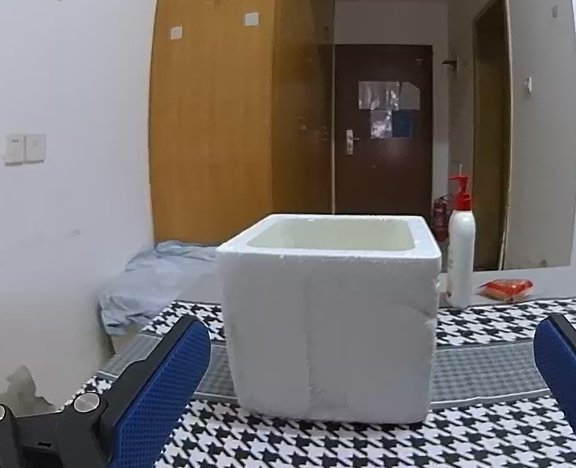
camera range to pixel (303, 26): 210 cm.
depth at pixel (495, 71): 245 cm.
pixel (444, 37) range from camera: 349 cm.
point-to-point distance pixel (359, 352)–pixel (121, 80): 152 cm.
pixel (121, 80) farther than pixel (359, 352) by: 111 cm.
